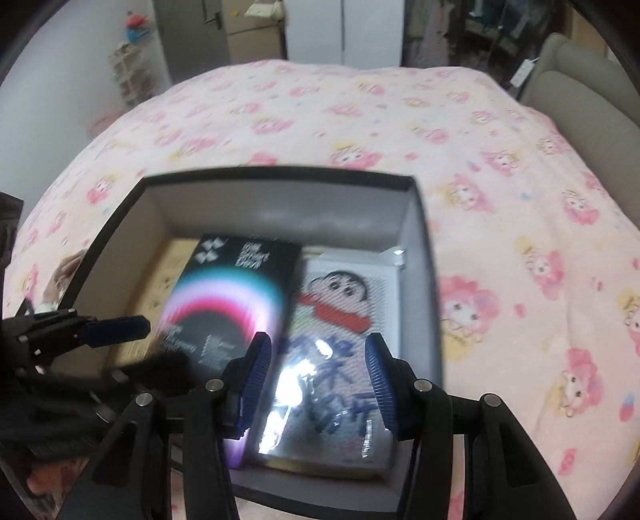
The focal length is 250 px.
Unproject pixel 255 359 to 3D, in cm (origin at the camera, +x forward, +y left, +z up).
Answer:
(9.8, 2.6, -3.6)

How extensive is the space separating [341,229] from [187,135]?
482 mm

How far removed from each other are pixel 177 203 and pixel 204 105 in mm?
574

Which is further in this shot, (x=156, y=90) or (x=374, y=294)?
(x=156, y=90)

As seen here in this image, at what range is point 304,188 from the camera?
215 millimetres

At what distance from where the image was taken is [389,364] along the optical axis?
0.088 m

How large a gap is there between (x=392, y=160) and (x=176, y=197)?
320 millimetres

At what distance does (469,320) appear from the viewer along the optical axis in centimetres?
20.6

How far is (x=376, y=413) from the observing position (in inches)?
5.92

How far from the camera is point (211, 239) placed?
0.744ft

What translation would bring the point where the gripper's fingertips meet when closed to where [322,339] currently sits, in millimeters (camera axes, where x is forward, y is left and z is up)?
(54, -3, -13)

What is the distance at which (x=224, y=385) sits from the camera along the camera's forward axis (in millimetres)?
78

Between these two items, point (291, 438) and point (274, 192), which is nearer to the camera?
point (291, 438)

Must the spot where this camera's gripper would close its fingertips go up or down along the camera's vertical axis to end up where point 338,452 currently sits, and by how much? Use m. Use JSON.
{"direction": "down", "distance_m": 0.086}

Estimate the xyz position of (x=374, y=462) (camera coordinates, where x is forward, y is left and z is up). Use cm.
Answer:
(13.1, -4.0, -13.0)

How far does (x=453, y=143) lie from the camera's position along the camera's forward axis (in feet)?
1.255

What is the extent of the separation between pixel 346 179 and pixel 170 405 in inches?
7.93

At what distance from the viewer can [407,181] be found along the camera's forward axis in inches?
7.54

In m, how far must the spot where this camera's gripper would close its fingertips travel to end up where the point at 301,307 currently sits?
0.072

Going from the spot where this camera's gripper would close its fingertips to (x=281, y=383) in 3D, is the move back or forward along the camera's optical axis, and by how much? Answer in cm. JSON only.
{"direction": "forward", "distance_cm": 3.8}

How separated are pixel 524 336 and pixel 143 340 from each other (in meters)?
0.399

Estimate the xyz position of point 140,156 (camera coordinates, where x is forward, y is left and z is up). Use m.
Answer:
(0.428, 0.421, 0.280)

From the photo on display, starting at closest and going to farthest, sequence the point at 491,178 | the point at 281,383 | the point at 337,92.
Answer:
1. the point at 281,383
2. the point at 491,178
3. the point at 337,92

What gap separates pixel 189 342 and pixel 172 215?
0.178 meters

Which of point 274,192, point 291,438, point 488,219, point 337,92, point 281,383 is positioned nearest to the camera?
point 291,438

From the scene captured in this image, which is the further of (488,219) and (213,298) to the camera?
(488,219)

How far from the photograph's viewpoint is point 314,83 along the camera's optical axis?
0.578 m
